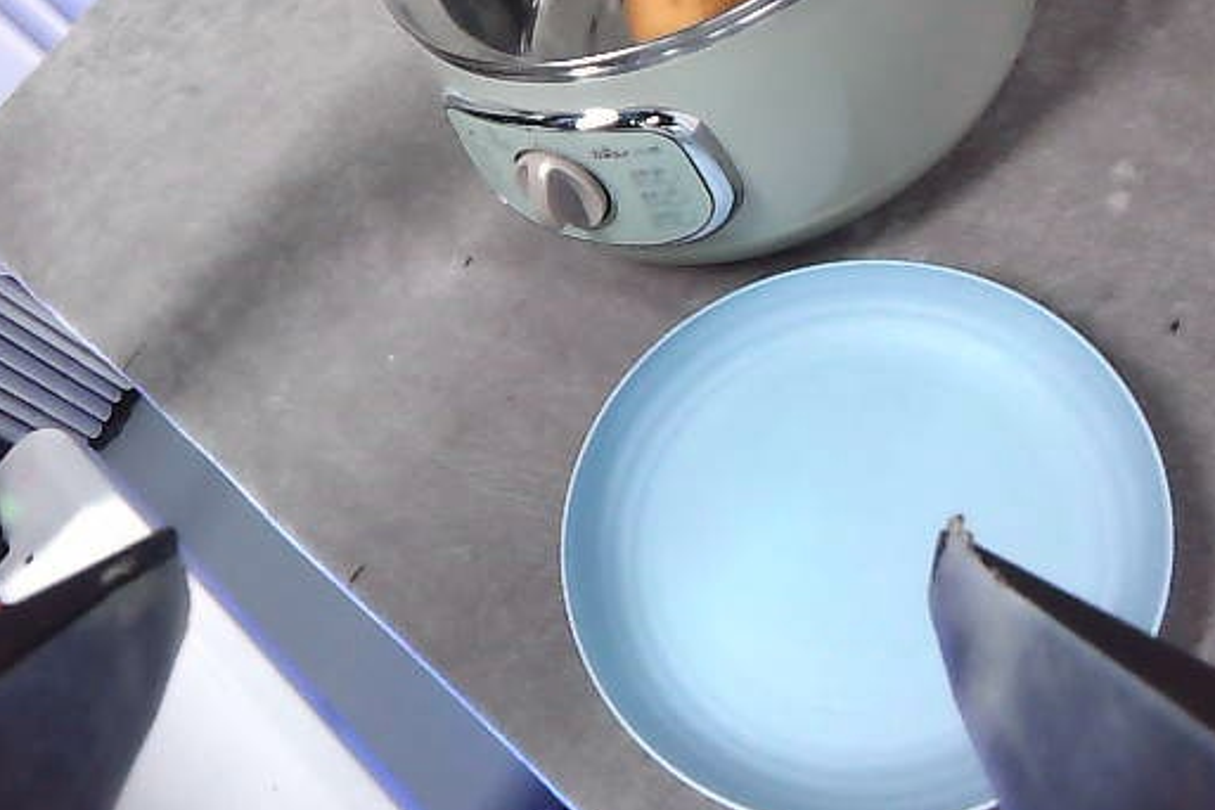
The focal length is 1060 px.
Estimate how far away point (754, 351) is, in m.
0.420
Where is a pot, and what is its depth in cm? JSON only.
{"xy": [721, 140], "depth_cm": 36.7}
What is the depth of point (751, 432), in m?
0.409
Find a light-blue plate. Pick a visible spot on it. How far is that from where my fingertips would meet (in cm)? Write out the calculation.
Where the fingertips would meet: at (562, 558), depth ≈ 13.4 cm
Light-blue plate: at (773, 472), depth ≈ 39.9 cm
Forward = object depth - fingertip depth = 39.9 - 13.4 = 26.5 cm
Right of the fingertips ≈ 7.8 cm
Down from the fingertips ≈ 1.9 cm
Distance = √(forward² + right² + down²) = √(26.5² + 7.8² + 1.9²) = 27.7 cm
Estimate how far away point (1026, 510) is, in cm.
35.5
